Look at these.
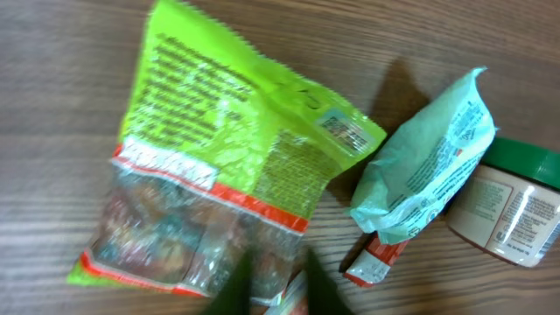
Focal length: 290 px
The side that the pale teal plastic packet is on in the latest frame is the right.
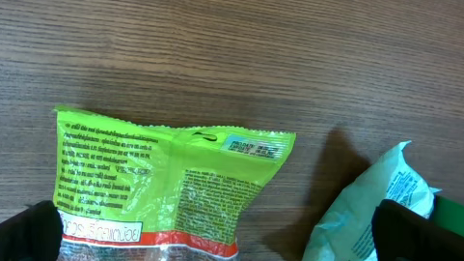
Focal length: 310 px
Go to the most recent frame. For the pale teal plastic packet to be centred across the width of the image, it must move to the left.
